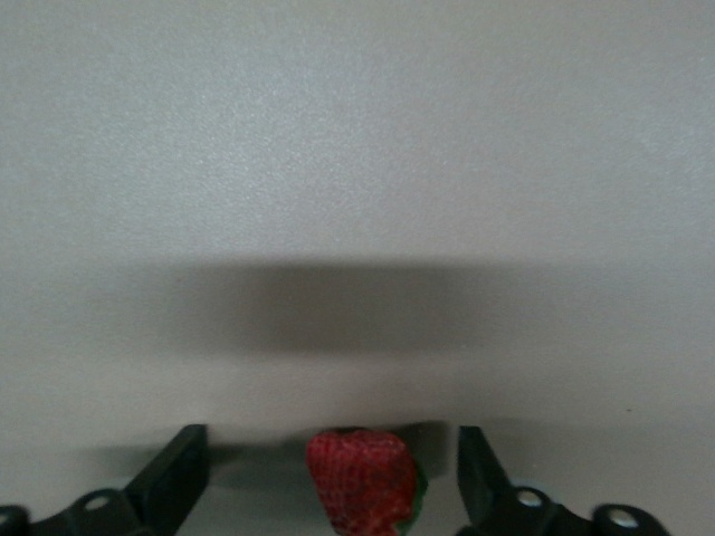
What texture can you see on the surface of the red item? Dimpled and seedy
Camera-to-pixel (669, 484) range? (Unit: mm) approximately 154 mm
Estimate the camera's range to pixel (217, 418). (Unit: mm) approximately 142 mm
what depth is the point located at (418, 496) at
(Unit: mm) approximately 133 mm
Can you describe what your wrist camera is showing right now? I see a plain, pale grey surface with soft, dark shadows across it. At the bottom edge, a red strawberry with a bit of green sits between two black gripper fingers. The rest of the surface looks almost entirely empty.
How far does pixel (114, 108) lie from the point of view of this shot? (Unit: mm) approximately 127 mm
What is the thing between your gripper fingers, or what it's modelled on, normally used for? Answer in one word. Eating
